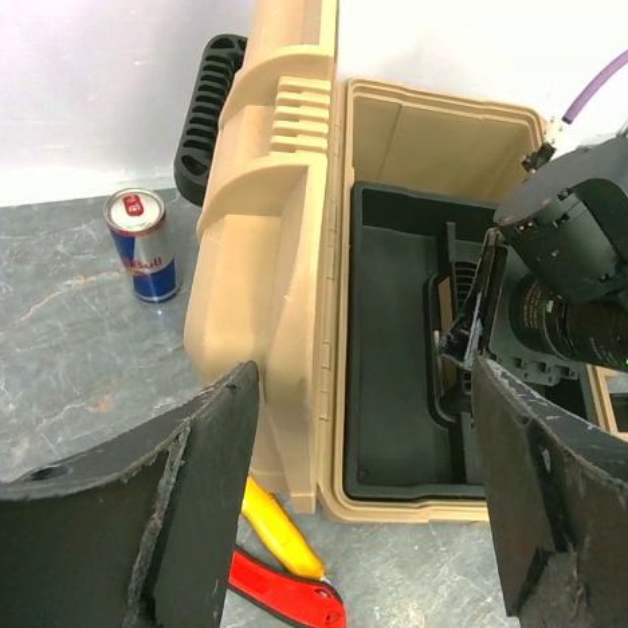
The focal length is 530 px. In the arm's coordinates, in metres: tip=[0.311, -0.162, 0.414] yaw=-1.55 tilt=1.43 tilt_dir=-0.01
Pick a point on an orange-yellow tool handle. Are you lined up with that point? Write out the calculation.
Orange-yellow tool handle: at (281, 537)
Spot straight below the gripper: (312, 492)
Offset right in the image ~ -0.005 m
Offset up in the image ~ 0.012 m (measured parallel to the ground, though from here the point appears below the landing spot)
Image right, in the arm's axes = (cos(yaw), sin(yaw)) = (cos(-1.55), sin(-1.55)) = (0.021, -1.000)
Image up, in the arm's axes = (-sin(yaw), cos(yaw)) = (1.000, 0.021)
Move = offset right * image right + offset up * image up = -0.005 * (0.021, -1.000) + 0.012 * (1.000, 0.021) = (0.012, 0.005) m
Goal = tip + move = (0.311, -0.162) + (0.012, 0.005) = (0.323, -0.157) m
Length of the move = sqrt(0.012**2 + 0.005**2) = 0.013 m
Lined up (within 0.02 m)? 0.013 < 0.02, so yes
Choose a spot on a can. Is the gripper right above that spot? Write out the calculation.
Can: at (136, 215)
Spot straight below the gripper: (312, 492)
Offset right in the image ~ -0.162 m
Offset up in the image ~ 0.261 m
Image right, in the arm's axes = (cos(yaw), sin(yaw)) = (cos(-1.55), sin(-1.55)) = (0.021, -1.000)
Image up, in the arm's axes = (-sin(yaw), cos(yaw)) = (1.000, 0.021)
Move = offset right * image right + offset up * image up = -0.162 * (0.021, -1.000) + 0.261 * (1.000, 0.021) = (0.258, 0.167) m
Goal = tip + move = (0.311, -0.162) + (0.258, 0.167) = (0.569, 0.005) m
Length of the move = sqrt(0.258**2 + 0.167**2) = 0.307 m
Lined up (within 0.02 m)? 0.307 >= 0.02, so no
